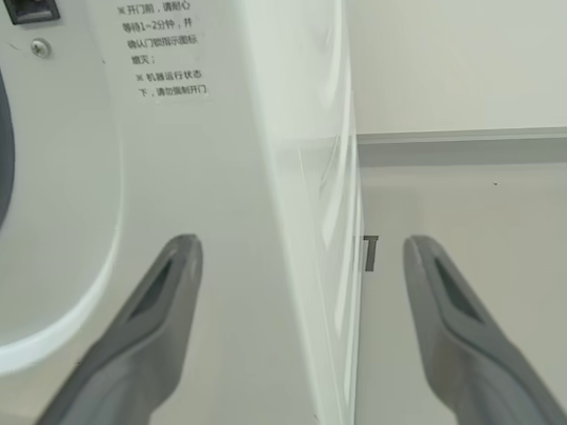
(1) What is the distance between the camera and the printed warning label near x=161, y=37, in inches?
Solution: About 7.9 in.
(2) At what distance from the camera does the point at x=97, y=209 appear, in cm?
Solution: About 27.3 cm.
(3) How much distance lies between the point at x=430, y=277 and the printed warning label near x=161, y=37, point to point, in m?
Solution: About 0.148 m.
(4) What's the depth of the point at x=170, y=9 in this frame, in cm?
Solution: About 19.5 cm.
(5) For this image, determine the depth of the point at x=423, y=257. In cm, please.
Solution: About 11.1 cm.
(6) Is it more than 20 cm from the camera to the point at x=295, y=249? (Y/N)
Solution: Y.
